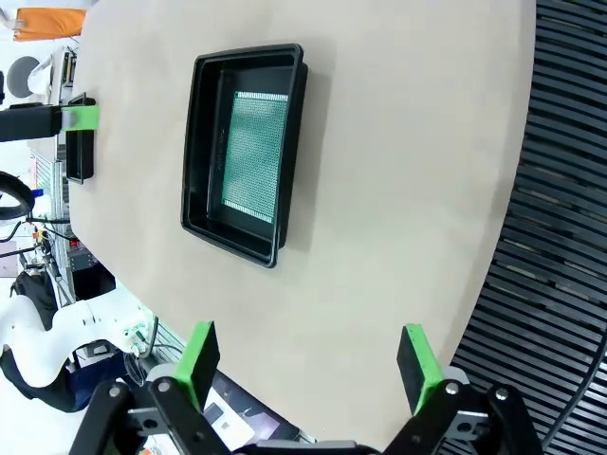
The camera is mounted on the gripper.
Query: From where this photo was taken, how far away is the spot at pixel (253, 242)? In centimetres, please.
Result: 32.4
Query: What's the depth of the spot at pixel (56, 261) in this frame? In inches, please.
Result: 62.7
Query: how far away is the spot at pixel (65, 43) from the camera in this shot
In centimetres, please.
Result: 219.6
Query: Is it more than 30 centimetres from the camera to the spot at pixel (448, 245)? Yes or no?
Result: No
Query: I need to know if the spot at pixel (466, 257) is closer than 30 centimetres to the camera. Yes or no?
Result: Yes
